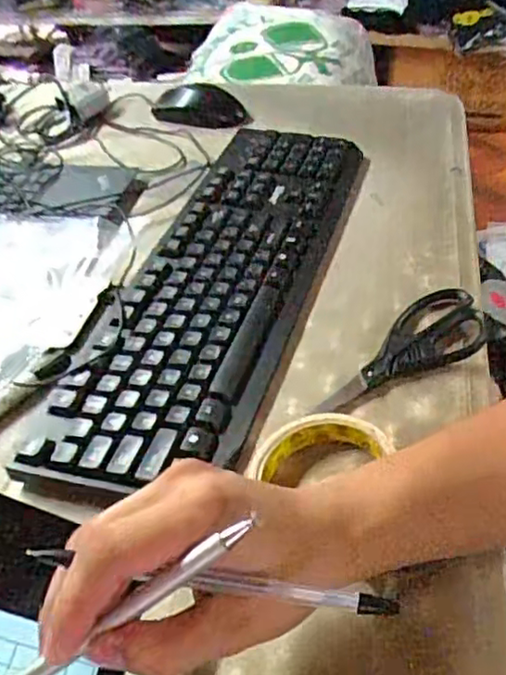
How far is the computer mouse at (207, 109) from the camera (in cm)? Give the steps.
Opposite edges: (150, 108), (251, 117)
Real span ≈ 11.8 cm
Span in pixels = sqrt((251 - 150)^2 + (117 - 108)^2) = 101 px
Focal length ≈ 630 px
Distance = focal length * real span / span in pixels = 630 * 11.8 / 101 = 73.6 cm
